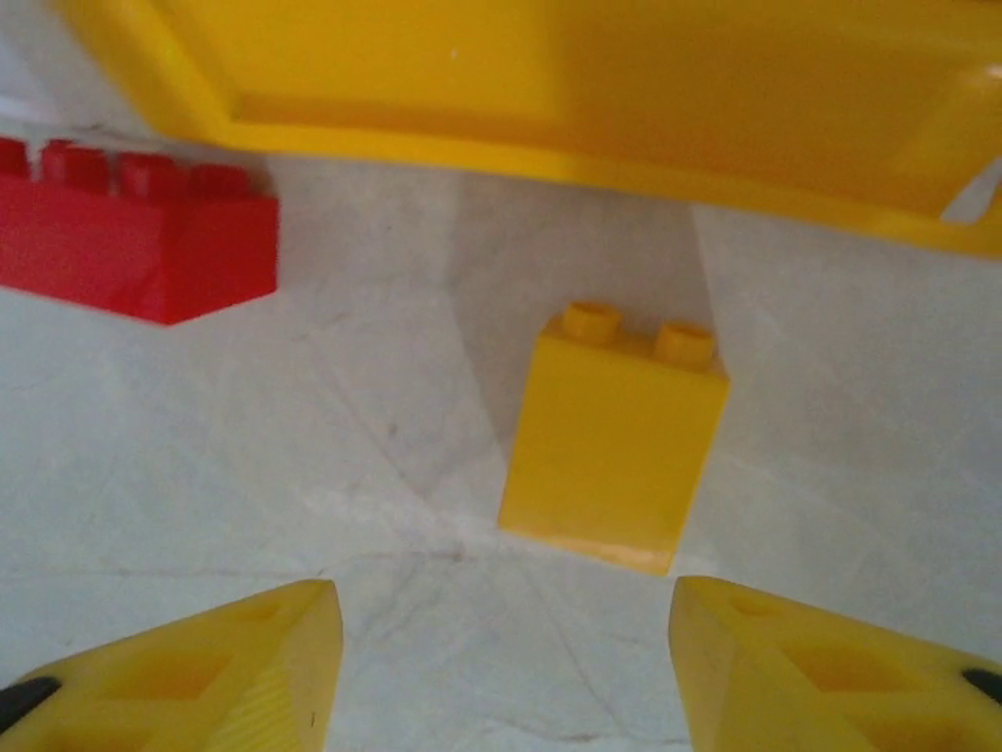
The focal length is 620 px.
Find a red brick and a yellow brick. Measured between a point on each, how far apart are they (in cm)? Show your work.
Red brick: pixel (133, 235), depth ≈ 9.4 cm
Yellow brick: pixel (614, 439), depth ≈ 10.2 cm
Offset in the image plane ≈ 8.2 cm
Depth offset = 10.2 - 9.4 = 0.8 cm
Straight-line distance = √(offset in the image plane² + depth offset²) = √(8.2² + 0.8²) = 8.2 cm
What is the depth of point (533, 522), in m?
0.11
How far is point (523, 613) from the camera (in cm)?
13.6
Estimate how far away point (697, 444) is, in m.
0.10
